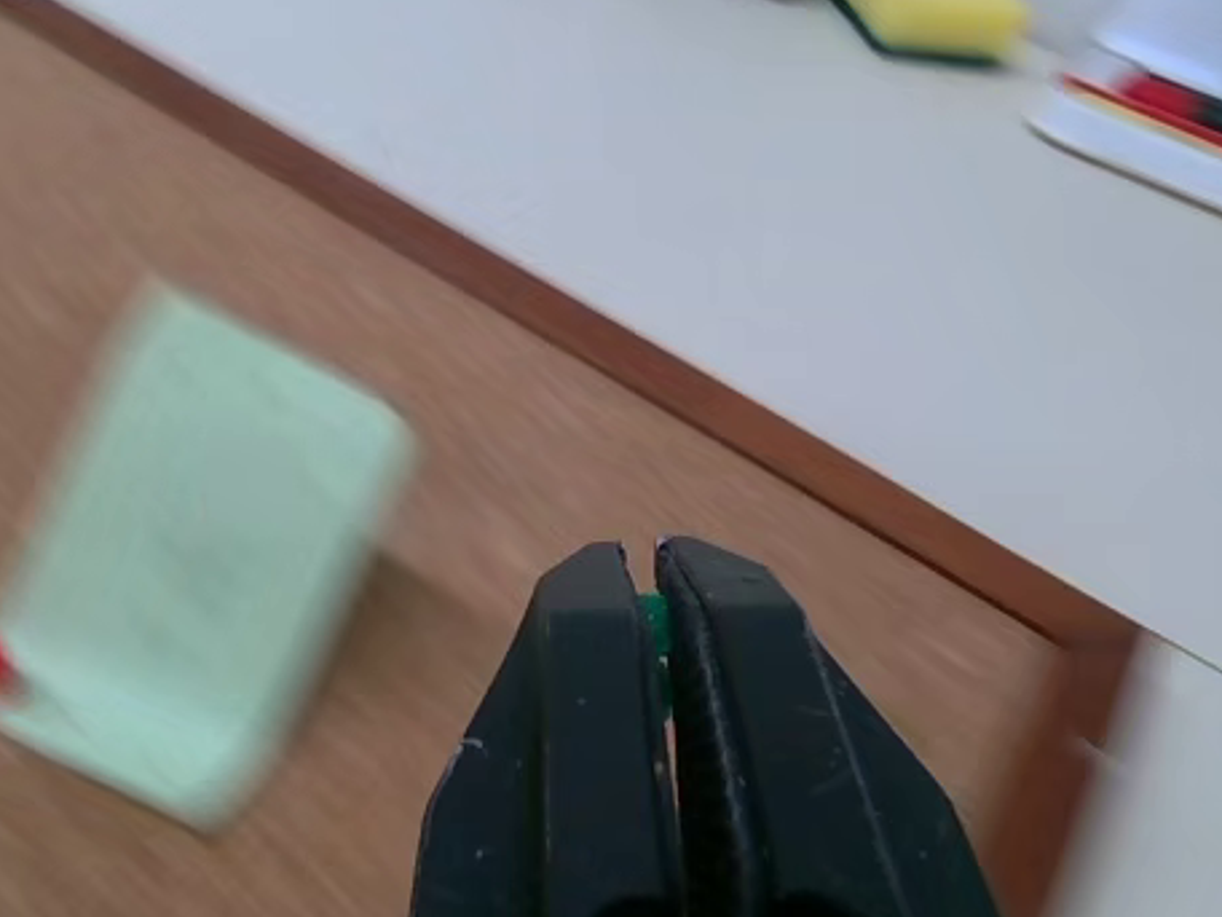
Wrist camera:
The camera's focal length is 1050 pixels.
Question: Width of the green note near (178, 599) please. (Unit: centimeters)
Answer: 5.3

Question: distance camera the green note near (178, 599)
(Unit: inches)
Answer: 6.9

